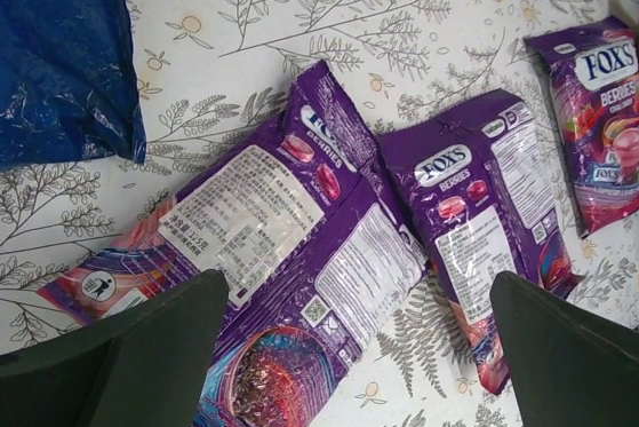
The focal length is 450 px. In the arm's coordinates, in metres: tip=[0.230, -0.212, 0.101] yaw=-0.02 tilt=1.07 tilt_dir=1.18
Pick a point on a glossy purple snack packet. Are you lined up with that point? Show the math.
Glossy purple snack packet: pixel (295, 213)
Spot straight below the gripper: (285, 275)
Error right in the image ≈ 0.004 m
Error up in the image ≈ 0.028 m
Image right, in the arm's axes = (cos(yaw), sin(yaw)) = (cos(-0.02), sin(-0.02)) = (1.000, -0.020)
Image up, in the arm's axes = (-sin(yaw), cos(yaw)) = (0.020, 1.000)
Move = error right × image right + error up × image up = 0.004 × (1.000, -0.020) + 0.028 × (0.020, 1.000) = (0.005, 0.028) m
New position = tip + move = (0.230, -0.212) + (0.005, 0.028) = (0.235, -0.184) m
Length of the move = √(0.005² + 0.028²) = 0.028 m
Lined up (within 0.02 m)? 0.028 ≥ 0.02, so no
